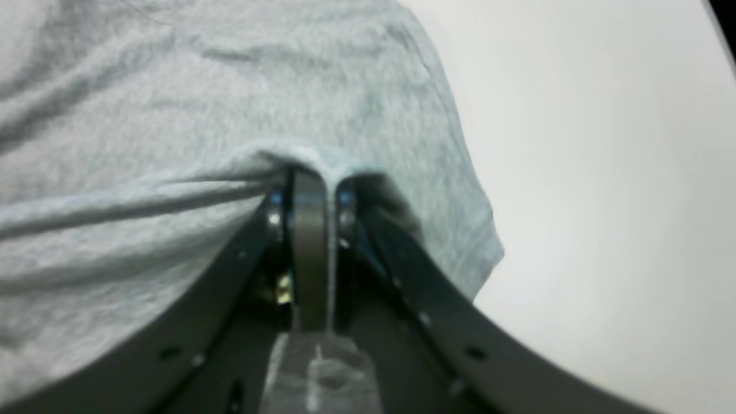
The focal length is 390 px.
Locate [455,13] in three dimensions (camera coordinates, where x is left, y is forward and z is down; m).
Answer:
(-0.061, 0.281, -0.136)

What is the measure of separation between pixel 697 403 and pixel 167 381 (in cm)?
27.2

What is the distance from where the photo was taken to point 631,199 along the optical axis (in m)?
0.25

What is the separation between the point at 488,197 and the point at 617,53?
0.15 meters

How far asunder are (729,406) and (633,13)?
26.1 centimetres

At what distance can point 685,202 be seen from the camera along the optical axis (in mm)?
250

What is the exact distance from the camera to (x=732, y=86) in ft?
0.92

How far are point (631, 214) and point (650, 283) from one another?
4.2cm

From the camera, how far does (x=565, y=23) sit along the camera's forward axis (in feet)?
0.94

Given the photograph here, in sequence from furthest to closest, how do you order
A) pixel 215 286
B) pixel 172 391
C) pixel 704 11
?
1. pixel 704 11
2. pixel 215 286
3. pixel 172 391

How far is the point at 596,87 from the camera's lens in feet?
0.89

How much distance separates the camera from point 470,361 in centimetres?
5.7

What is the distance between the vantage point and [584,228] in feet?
0.78

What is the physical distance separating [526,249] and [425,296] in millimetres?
178

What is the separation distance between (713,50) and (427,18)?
205 millimetres

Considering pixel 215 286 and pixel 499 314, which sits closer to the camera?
pixel 215 286

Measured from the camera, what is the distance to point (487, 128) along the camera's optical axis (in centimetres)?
25.4

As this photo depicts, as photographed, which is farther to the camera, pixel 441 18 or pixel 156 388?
pixel 441 18

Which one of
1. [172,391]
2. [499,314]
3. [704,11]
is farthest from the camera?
[704,11]

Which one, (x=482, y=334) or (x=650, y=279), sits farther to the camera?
(x=650, y=279)

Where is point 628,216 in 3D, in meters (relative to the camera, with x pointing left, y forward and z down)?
(-0.158, 0.243, 0.006)

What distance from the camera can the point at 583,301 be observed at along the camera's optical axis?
0.736 ft

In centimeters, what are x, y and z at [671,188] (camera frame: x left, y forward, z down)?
(-18.9, 25.2, -1.1)
